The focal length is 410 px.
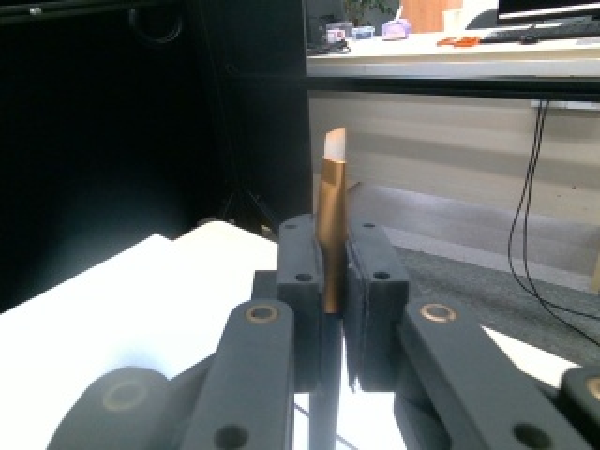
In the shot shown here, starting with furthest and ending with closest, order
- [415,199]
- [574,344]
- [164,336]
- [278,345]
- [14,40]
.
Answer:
[415,199] > [574,344] > [14,40] > [164,336] > [278,345]

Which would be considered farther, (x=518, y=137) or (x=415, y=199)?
(x=415, y=199)

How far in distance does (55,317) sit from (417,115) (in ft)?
4.083

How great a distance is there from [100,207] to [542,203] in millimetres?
1368

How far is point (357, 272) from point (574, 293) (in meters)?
1.513

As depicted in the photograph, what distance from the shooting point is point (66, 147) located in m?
1.161

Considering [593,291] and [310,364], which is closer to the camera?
[310,364]

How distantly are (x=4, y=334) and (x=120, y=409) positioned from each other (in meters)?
0.493

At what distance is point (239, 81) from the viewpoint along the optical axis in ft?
4.319

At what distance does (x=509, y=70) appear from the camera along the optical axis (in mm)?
916

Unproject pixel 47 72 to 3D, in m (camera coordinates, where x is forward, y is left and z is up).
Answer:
(1.085, 0.686, 0.416)

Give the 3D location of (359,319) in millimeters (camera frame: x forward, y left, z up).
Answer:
(79, -11, -18)

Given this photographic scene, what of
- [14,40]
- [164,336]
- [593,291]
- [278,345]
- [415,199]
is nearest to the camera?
[278,345]

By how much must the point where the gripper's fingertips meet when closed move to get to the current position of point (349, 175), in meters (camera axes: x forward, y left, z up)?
(1.565, -0.197, 0.210)

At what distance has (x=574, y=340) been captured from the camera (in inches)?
45.55

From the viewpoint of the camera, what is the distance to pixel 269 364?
0.057 metres

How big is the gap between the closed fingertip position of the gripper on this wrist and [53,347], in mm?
406

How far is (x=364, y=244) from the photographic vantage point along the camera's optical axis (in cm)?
9.0

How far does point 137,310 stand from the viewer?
44.2 cm

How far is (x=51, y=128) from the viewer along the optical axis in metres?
1.122

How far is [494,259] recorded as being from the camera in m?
1.491

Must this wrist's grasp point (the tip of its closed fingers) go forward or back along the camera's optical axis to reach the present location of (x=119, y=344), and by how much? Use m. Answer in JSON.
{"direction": "forward", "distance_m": 0.285}

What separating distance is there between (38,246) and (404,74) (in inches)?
44.13

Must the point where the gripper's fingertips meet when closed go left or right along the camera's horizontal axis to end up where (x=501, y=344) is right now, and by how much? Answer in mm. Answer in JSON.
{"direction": "right", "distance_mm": 174}

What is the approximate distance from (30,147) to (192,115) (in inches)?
20.63

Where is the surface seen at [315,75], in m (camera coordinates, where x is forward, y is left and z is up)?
(1.125, -0.044, 0.412)

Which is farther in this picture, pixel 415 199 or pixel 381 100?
pixel 415 199
